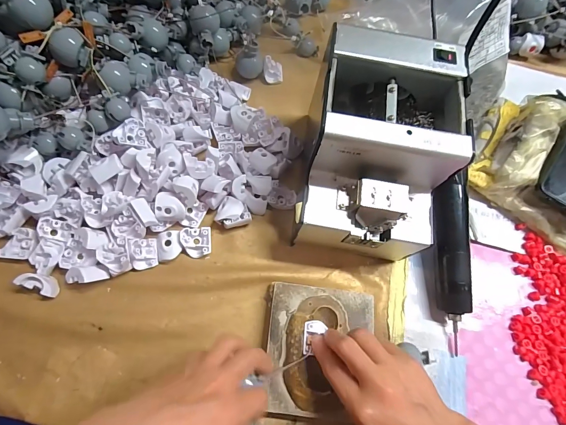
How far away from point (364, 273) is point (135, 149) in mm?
285

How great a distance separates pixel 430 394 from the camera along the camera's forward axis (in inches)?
10.21

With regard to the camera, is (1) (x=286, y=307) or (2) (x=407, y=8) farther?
(2) (x=407, y=8)

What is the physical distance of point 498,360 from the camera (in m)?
0.359

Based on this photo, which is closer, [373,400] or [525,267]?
[373,400]

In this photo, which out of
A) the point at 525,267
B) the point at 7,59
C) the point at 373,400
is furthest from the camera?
the point at 525,267

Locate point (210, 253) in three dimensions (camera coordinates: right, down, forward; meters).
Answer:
(-0.081, 0.045, 0.362)

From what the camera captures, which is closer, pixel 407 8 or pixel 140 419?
pixel 140 419

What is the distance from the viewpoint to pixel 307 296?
0.336 metres

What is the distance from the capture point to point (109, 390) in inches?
12.12

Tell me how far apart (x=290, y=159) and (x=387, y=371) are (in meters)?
0.252

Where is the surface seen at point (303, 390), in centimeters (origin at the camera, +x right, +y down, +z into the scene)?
(1.8, 16.1, 30.0)

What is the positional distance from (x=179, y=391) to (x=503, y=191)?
405mm

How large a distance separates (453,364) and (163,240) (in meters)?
0.332

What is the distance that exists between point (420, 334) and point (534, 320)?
0.432 ft

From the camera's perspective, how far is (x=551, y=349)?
1.181ft

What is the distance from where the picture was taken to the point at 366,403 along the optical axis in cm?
24.6

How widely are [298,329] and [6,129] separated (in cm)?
33.3

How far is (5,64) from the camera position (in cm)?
31.7

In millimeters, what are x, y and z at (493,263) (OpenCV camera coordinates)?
(249, 61, 399)

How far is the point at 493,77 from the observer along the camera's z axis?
17.80 inches

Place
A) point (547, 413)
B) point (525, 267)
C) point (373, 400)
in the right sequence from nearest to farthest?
1. point (373, 400)
2. point (547, 413)
3. point (525, 267)

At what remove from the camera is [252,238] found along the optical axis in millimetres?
375
